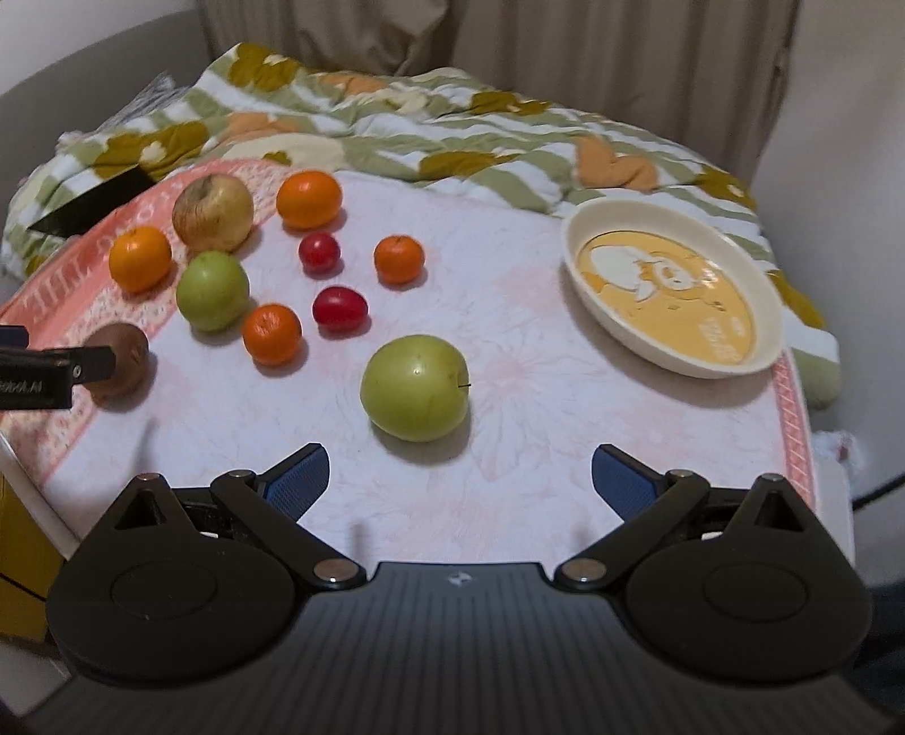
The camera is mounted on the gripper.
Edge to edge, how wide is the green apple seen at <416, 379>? Approximately 2.1 in
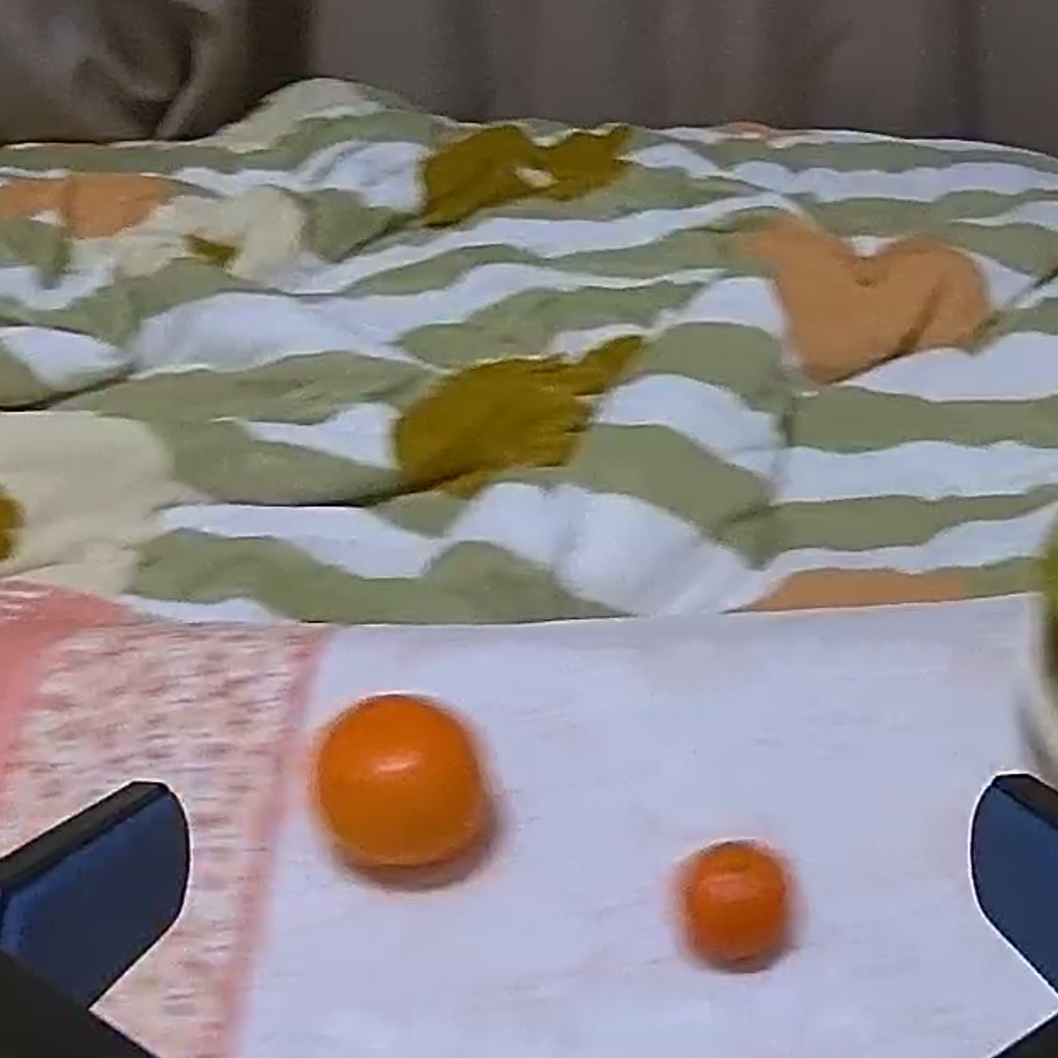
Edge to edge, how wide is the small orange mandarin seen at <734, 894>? Approximately 1.3 in
